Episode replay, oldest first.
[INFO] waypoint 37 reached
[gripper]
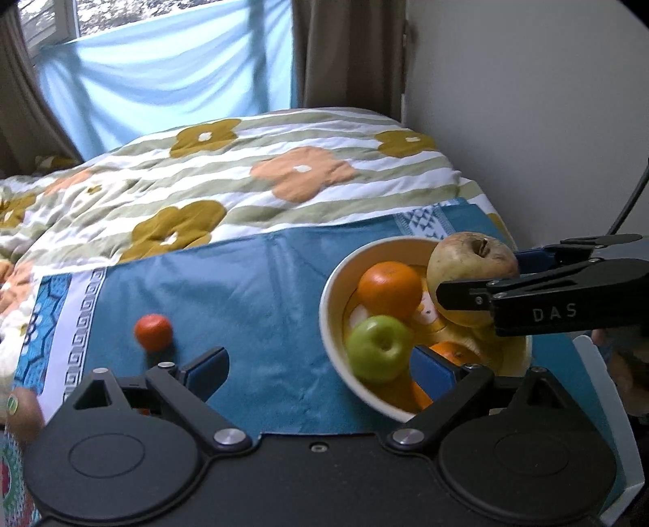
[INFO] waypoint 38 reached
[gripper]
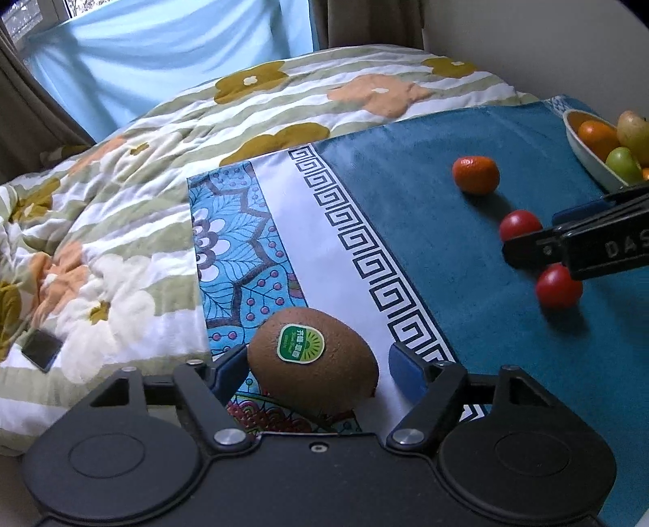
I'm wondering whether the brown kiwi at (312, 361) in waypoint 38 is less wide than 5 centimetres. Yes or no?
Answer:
no
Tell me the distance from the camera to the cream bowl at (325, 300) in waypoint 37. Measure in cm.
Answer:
25.5 centimetres
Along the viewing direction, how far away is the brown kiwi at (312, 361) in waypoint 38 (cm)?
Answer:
12.1 centimetres
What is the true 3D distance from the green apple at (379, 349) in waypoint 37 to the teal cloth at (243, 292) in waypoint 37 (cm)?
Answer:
15.8 centimetres
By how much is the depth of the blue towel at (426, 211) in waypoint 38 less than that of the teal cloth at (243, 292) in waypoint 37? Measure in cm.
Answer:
8.9 centimetres
